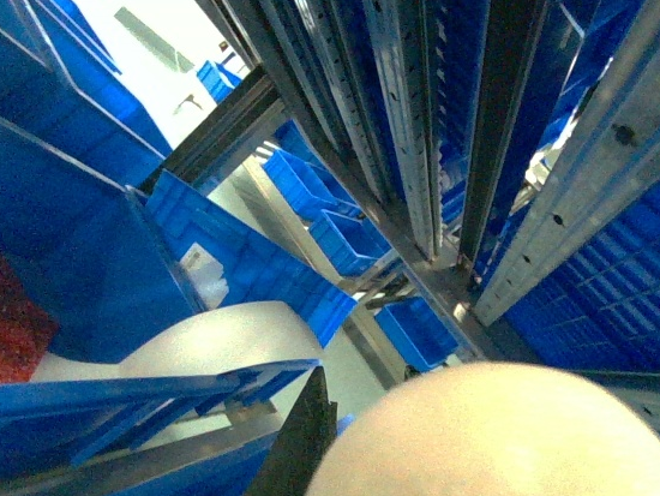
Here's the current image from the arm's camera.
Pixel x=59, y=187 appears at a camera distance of 0.619 m.
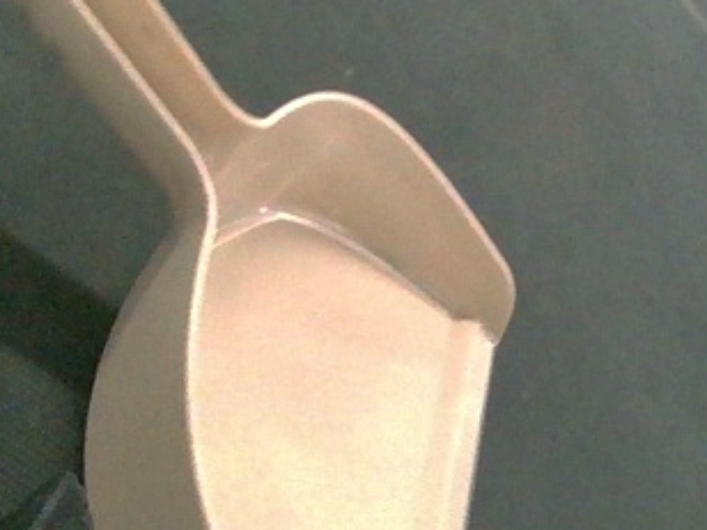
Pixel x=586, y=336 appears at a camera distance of 0.528 m.
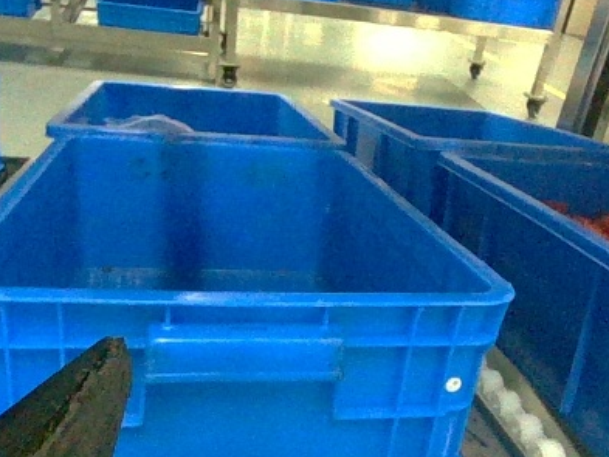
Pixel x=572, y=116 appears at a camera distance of 1.140 m.
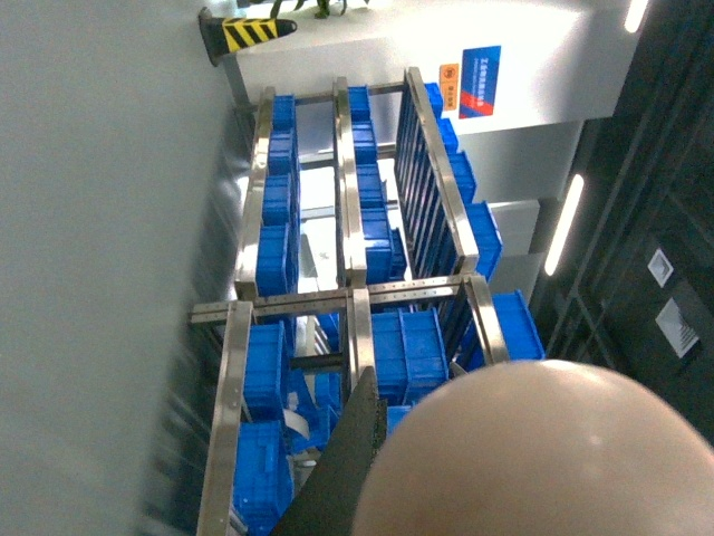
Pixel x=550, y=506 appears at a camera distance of 0.063 m.
